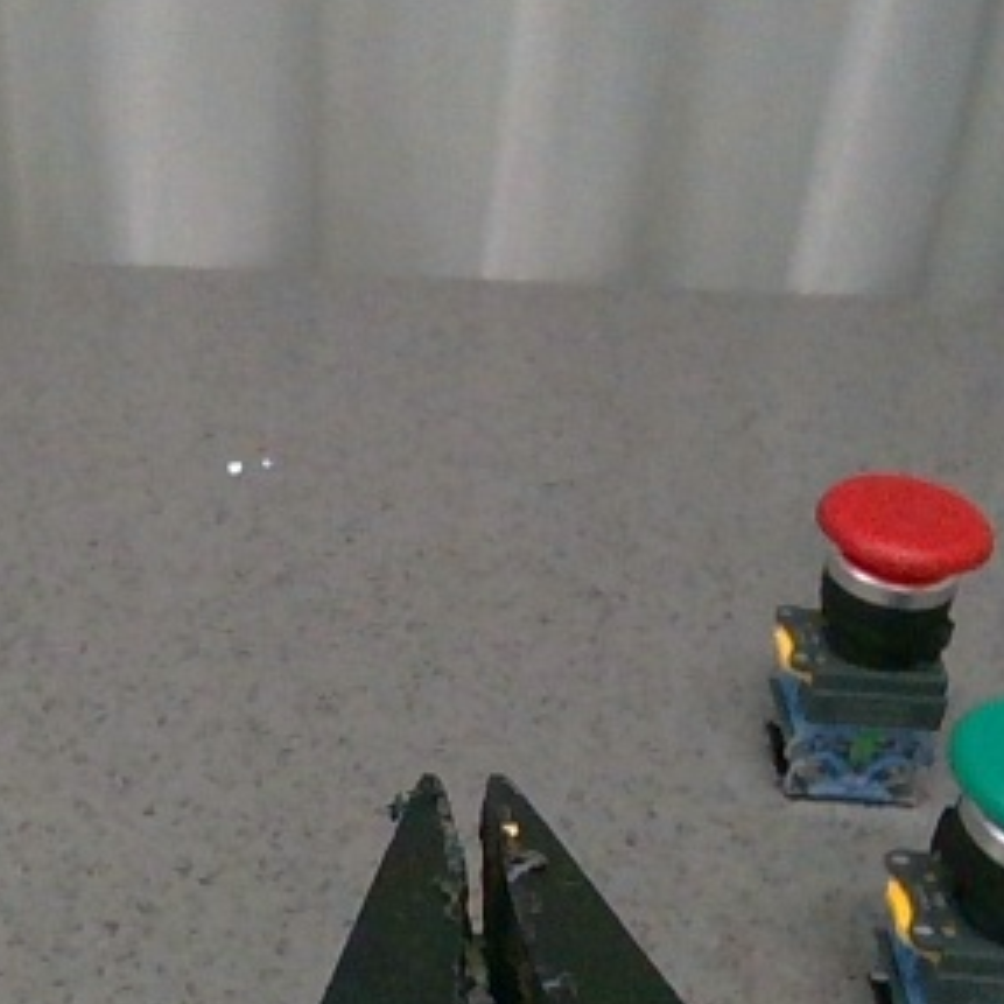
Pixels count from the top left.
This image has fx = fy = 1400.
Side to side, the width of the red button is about 3.6 cm.
